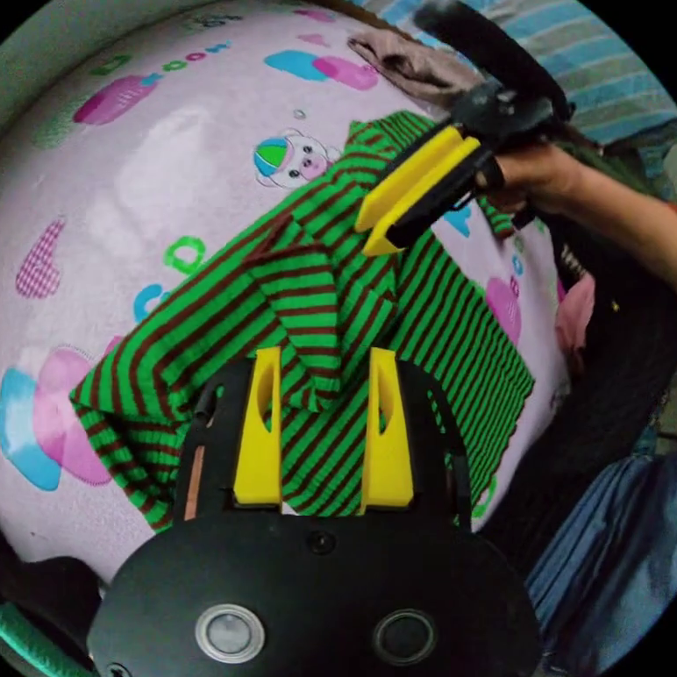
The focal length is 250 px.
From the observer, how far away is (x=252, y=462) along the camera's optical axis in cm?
6.6

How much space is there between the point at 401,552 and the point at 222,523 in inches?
1.67

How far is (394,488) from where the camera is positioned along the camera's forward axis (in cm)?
6.3

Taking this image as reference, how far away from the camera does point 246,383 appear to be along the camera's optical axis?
9.4cm

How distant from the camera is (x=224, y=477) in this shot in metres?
0.061

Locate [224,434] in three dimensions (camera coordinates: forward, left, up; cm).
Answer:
(7.3, 3.8, -3.2)

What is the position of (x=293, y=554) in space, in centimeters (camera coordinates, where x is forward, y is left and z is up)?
(4.0, 0.9, -4.7)

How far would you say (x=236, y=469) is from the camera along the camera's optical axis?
0.064 meters

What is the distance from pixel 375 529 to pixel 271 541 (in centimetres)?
2.4

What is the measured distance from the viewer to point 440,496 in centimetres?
6.1

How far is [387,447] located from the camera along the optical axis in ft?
0.244

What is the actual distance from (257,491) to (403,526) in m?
0.041

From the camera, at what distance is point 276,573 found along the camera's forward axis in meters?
0.036

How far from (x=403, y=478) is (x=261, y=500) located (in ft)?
0.139

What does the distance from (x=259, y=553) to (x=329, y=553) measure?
0.016 metres

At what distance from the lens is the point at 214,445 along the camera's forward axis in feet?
0.226

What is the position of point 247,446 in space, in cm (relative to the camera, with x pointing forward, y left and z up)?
(7.1, 2.9, -3.5)
